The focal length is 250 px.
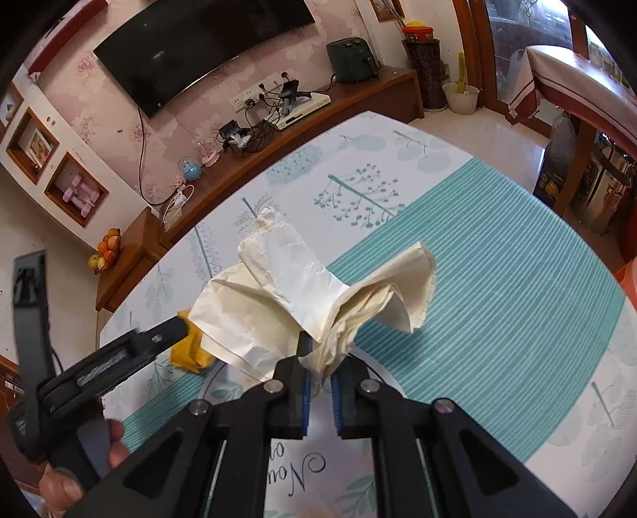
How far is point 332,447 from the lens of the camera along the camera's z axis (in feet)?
0.463

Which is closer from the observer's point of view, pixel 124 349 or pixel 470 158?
pixel 124 349

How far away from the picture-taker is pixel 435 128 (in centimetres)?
122.6

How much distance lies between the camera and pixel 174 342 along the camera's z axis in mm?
156

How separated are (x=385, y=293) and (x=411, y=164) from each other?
210mm

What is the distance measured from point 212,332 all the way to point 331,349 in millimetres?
63

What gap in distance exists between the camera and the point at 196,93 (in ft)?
3.020

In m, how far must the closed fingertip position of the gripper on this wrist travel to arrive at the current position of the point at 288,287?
0.040

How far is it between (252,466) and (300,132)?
1.231 m

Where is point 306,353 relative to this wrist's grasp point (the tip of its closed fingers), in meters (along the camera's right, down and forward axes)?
(-0.007, -0.004, -0.033)

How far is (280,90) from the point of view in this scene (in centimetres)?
115.2

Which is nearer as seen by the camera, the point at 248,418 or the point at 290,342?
the point at 248,418

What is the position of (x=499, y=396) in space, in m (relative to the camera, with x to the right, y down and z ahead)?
(0.120, 0.082, 0.115)

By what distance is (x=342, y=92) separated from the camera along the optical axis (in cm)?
109.5

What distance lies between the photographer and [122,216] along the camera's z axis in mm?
1019

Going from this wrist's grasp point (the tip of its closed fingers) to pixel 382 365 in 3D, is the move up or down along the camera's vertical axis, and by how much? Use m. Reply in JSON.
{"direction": "down", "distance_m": 0.027}

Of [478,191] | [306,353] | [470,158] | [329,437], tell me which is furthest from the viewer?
[470,158]

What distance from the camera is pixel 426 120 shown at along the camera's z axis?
1.299 metres

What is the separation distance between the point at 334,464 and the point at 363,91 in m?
1.452

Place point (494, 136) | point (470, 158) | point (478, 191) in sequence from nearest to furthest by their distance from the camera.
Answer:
point (478, 191) < point (470, 158) < point (494, 136)

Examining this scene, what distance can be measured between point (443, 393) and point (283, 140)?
3.833 ft

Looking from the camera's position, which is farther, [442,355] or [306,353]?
[442,355]

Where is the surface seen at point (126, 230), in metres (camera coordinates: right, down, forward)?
(-1.139, -0.257, 1.082)

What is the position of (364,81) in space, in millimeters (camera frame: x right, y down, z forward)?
(270, -1150, 1106)

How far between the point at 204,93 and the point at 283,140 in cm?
58.5

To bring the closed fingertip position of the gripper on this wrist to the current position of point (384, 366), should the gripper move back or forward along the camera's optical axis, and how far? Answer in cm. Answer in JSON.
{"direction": "forward", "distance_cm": 2.9}

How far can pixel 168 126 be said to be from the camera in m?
0.959
